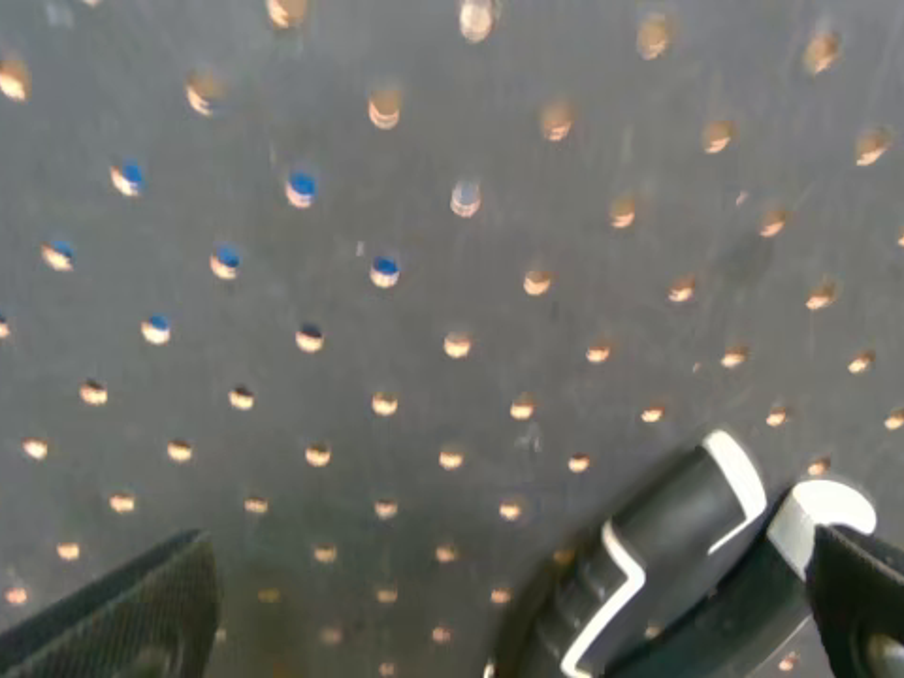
Say whether the pegboard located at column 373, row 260 is left of the gripper.
Answer: yep
Along the line the hand is pointing, how far ahead of the fingertips does the pegboard lie?
Answer: That'd be 2.7 cm.
Compute the up-down displacement of the pegboard from the gripper's pointing axis in the tool frame.
Answer: Moving 4.1 cm up aligns it.
